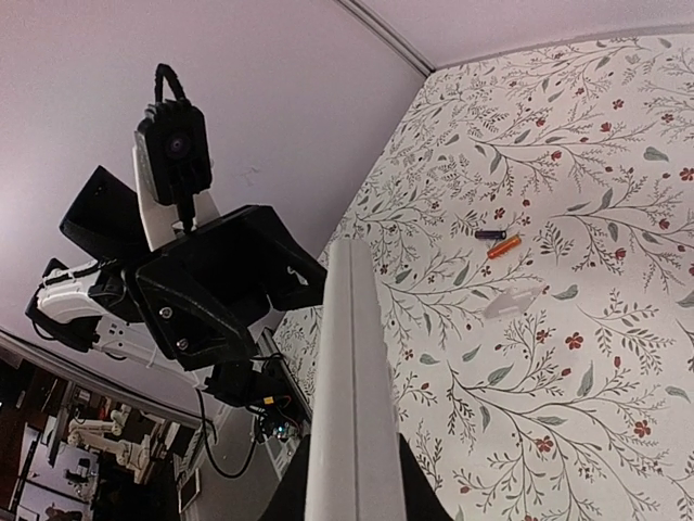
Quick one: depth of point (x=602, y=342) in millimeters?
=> 265
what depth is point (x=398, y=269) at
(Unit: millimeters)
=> 549
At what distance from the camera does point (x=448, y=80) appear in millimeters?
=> 694
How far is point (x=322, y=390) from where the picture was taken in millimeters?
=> 74
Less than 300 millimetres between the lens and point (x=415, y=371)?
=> Nope.
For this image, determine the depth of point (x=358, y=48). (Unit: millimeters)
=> 755
